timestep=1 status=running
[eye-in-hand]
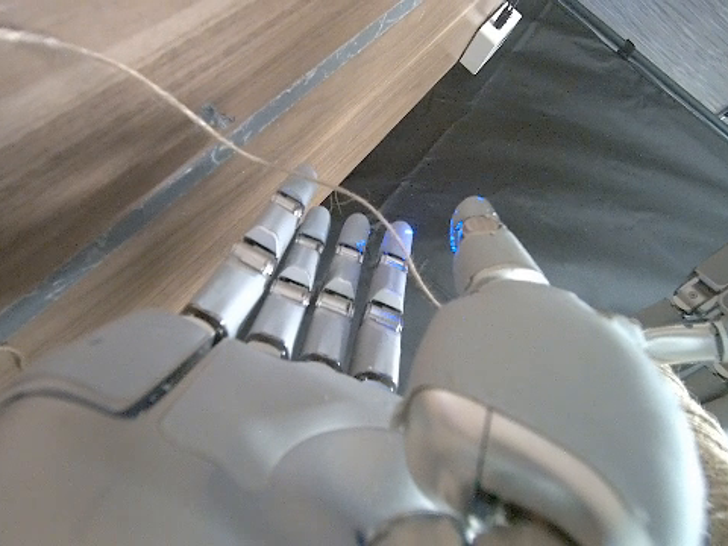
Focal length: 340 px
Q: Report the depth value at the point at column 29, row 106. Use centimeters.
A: 10
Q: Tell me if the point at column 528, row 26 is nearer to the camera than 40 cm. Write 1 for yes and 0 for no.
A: 0
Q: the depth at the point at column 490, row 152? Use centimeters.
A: 68
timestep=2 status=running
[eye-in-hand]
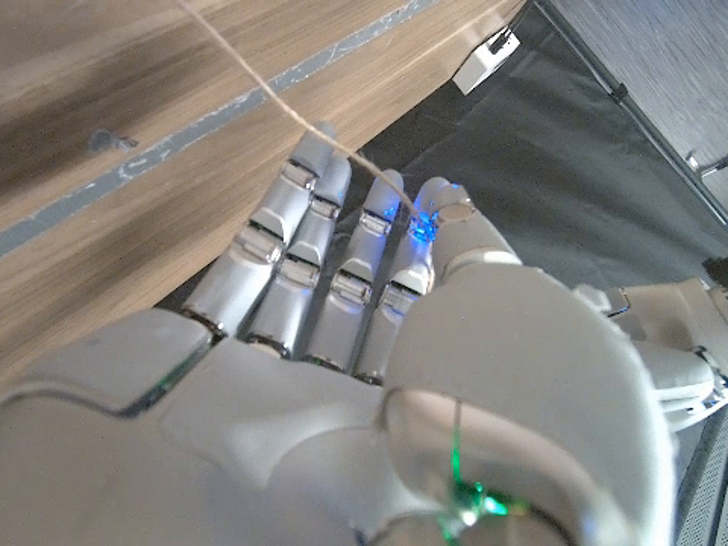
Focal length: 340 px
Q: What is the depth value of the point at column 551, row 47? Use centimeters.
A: 86
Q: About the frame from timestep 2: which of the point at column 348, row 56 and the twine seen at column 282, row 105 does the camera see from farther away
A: point at column 348, row 56
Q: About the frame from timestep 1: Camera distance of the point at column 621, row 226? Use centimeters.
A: 70
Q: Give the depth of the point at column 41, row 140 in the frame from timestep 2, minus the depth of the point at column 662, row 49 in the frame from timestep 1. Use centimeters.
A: -152
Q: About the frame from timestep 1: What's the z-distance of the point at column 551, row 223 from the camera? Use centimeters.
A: 65
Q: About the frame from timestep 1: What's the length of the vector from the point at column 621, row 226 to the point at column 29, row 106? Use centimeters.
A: 86
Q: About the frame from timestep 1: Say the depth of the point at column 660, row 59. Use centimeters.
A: 169
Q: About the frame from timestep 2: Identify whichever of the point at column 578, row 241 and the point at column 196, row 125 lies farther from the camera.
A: point at column 578, row 241
